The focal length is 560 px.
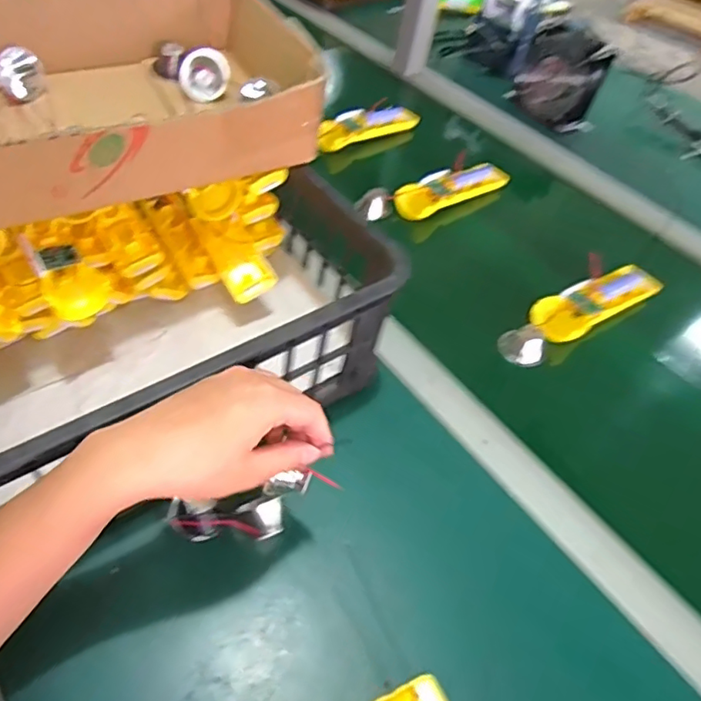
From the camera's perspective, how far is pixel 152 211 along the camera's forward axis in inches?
21.39

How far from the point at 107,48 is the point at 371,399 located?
0.431m

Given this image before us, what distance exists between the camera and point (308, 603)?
41.1cm

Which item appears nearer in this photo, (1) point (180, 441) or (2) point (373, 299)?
(1) point (180, 441)

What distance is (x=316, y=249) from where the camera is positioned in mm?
548

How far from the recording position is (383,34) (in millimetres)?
1105

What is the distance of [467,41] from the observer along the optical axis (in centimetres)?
99.7

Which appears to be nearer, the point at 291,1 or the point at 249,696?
the point at 249,696

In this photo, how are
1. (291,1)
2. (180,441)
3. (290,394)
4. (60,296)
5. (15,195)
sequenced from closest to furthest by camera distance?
(180,441)
(290,394)
(15,195)
(60,296)
(291,1)

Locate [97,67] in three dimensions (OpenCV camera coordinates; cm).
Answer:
(-25.8, -28.9, 52.9)

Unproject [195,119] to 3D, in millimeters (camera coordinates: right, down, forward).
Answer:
(-120, -178, 410)

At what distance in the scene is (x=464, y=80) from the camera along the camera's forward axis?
99.9 centimetres

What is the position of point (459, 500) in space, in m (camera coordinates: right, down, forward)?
(0.086, 0.123, 0.486)

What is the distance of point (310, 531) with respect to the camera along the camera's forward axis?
17.53 inches

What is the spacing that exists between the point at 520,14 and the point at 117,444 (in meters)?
0.939

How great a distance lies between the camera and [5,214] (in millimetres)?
387

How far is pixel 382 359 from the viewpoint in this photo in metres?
0.547

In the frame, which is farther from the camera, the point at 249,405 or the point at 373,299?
the point at 373,299

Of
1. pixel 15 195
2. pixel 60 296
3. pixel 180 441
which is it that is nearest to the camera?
pixel 180 441

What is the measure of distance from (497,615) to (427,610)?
0.164 ft

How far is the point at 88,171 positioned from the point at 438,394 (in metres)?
0.360

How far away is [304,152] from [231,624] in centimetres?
39.2

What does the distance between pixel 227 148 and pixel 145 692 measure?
404mm
